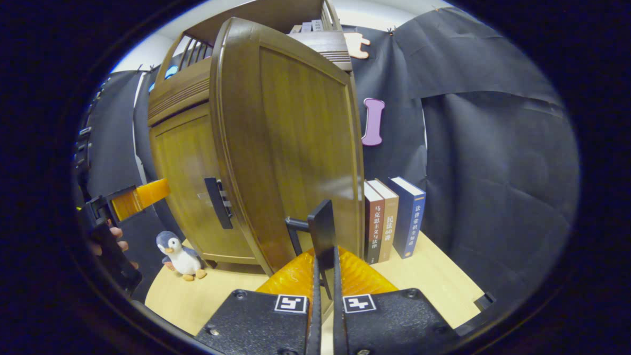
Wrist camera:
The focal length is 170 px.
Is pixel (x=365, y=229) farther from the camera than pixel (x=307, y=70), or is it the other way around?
pixel (x=365, y=229)

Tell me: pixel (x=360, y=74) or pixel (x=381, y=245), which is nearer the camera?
pixel (x=381, y=245)

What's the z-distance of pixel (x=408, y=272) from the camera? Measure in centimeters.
~38.4 cm

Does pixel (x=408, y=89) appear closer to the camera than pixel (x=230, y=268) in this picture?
no

